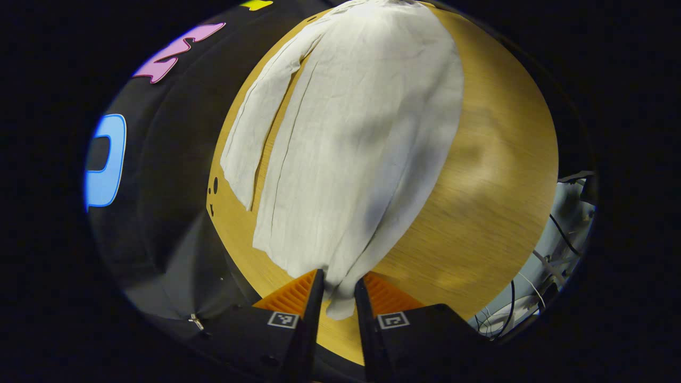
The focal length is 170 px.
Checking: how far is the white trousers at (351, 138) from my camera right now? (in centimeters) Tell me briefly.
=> The distance from the camera to the white trousers at (351, 138) is 13.9 cm.
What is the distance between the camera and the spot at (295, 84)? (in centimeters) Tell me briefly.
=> From where the picture was taken, the spot at (295, 84) is about 21.2 cm away.
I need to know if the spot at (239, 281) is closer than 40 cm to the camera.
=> no
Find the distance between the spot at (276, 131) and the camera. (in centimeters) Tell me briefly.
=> From the lens, the spot at (276, 131) is about 22.7 cm away.
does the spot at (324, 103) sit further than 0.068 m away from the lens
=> yes
